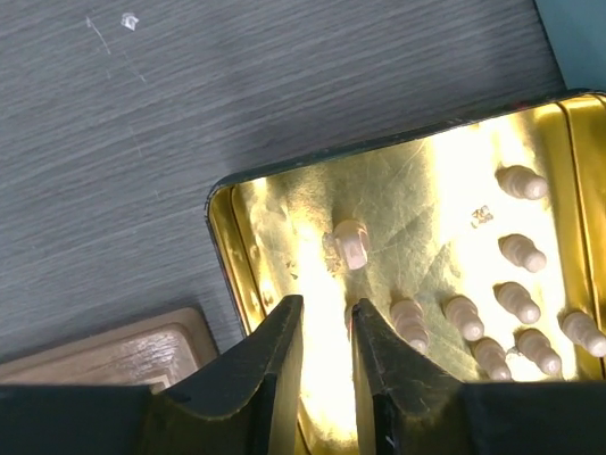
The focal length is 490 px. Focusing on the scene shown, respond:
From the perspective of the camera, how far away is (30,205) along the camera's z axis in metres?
0.26

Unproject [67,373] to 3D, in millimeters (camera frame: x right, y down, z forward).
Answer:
(-119, 74, 253)

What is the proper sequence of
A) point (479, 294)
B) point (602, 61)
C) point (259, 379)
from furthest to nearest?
point (479, 294), point (602, 61), point (259, 379)

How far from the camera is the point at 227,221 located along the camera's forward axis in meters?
0.22

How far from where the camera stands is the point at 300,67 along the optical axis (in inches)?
9.50

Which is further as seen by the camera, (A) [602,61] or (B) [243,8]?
(B) [243,8]

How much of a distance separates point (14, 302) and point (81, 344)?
4.7 centimetres

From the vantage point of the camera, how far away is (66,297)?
0.27 meters

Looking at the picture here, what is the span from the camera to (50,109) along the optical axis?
0.25 meters

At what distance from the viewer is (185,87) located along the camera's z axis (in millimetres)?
247

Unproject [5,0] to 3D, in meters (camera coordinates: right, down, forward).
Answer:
(-0.141, -0.107, 0.246)

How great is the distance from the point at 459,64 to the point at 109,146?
178 millimetres

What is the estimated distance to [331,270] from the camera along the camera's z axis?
25.5 centimetres

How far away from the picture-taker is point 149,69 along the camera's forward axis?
0.25 m

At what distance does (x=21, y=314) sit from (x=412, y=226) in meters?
0.22

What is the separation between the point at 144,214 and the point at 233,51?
0.306 feet

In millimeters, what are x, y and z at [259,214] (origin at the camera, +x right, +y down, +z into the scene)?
(-21, -6, 252)

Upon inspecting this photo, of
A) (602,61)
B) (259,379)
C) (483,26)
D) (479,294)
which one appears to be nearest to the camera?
(259,379)

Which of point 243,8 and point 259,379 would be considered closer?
point 259,379

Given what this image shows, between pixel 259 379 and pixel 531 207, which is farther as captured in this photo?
pixel 531 207

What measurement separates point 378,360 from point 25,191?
236 millimetres

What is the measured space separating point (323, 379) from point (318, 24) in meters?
0.18

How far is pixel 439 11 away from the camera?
0.760 feet
